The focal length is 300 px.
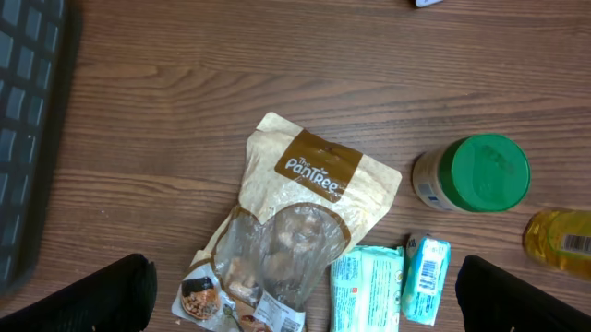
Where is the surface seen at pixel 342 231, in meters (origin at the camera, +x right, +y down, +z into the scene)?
(0.043, 0.061, 0.283)

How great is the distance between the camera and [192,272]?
29.3cm

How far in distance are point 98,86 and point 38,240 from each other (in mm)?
174

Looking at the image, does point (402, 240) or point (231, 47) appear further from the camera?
point (231, 47)

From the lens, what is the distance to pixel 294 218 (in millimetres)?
284

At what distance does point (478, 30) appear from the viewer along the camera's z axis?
13.71 inches

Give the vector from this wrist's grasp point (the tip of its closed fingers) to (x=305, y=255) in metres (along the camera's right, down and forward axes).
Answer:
(0.009, 0.050, 0.186)

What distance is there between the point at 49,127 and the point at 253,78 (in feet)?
0.695

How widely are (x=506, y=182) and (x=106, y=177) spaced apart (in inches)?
15.16

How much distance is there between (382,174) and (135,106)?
0.277 metres

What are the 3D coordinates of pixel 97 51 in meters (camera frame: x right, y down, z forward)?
(-0.226, -0.132, 0.337)

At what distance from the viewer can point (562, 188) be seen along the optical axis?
1.078 feet

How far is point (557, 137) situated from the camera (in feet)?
1.099

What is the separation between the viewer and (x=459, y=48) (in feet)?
1.133

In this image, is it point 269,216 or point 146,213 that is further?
point 146,213

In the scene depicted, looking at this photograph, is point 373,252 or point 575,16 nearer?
point 373,252

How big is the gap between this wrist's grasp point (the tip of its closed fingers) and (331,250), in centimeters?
19.6

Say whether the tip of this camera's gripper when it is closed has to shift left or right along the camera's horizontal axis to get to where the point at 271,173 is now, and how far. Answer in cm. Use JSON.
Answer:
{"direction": "left", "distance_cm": 2.3}

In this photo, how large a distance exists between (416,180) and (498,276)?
0.812 feet

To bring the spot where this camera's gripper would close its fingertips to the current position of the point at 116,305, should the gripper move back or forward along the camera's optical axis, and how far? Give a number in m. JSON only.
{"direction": "back", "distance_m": 0.017}

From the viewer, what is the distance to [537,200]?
327 millimetres

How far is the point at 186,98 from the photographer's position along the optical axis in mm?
333

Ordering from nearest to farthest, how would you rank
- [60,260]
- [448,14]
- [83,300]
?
1. [83,300]
2. [60,260]
3. [448,14]

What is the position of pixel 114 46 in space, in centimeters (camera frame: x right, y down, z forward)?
(-20.7, -13.8, 33.9)

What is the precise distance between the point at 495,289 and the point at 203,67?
0.337 meters

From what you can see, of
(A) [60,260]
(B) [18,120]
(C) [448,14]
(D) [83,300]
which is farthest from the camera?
(C) [448,14]

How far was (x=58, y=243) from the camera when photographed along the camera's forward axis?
313mm
